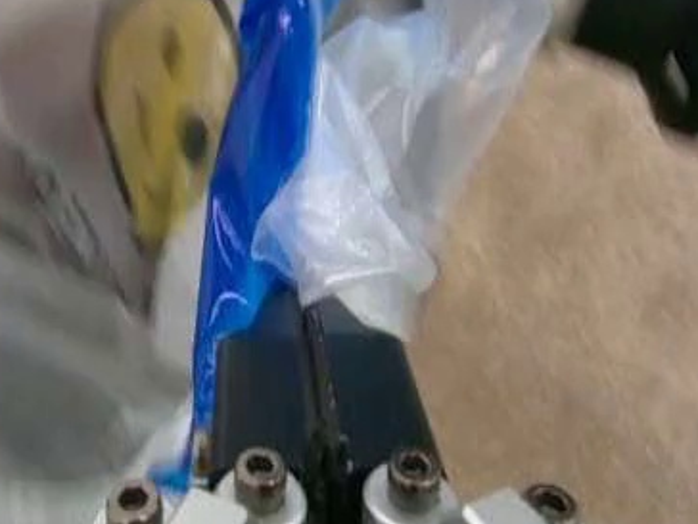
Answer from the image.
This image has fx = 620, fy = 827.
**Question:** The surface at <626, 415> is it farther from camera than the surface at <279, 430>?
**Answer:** Yes

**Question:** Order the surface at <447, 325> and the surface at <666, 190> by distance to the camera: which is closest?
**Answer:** The surface at <447, 325>

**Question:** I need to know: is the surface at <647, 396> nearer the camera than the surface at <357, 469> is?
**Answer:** No

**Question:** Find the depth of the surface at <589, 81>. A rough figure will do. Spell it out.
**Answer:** Eight hundred seven millimetres

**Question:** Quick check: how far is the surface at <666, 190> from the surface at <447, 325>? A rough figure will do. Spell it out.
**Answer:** Three hundred two millimetres

